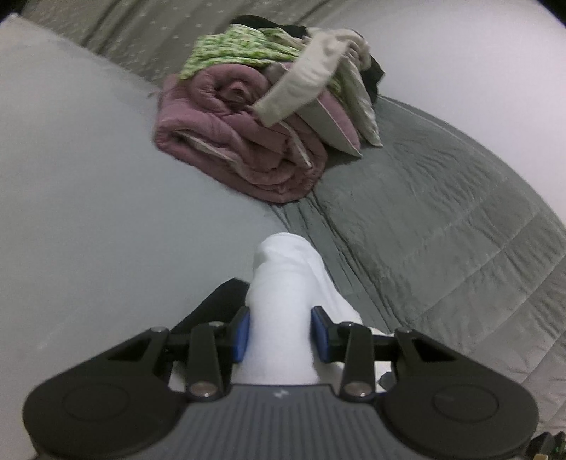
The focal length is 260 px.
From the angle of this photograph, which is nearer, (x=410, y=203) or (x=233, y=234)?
(x=233, y=234)

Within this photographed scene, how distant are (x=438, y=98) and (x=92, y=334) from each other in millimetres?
1206

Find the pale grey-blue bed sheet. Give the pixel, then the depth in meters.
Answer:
(88,212), 0.270 meters

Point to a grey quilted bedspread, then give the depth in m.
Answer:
(442, 219), 0.583 m

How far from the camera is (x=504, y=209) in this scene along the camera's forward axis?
49.5cm

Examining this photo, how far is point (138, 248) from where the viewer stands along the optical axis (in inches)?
11.95

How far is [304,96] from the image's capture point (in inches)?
22.48

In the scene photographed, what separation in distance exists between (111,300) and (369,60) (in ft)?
3.102

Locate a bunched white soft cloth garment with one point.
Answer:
(279, 294)

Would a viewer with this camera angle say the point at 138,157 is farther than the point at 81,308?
Yes

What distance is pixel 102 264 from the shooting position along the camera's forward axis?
0.798 ft

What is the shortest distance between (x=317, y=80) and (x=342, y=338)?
65.3 cm

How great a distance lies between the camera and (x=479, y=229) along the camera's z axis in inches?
20.47

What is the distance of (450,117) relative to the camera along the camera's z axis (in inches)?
28.65

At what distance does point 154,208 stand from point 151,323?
213 millimetres

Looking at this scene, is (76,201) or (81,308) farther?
(76,201)

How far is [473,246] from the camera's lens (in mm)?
510

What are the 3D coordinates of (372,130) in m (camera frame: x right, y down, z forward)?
(0.304, -0.402, 0.786)

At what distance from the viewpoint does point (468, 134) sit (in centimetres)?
66.0

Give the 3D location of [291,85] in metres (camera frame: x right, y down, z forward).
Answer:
(0.023, -0.390, 0.537)
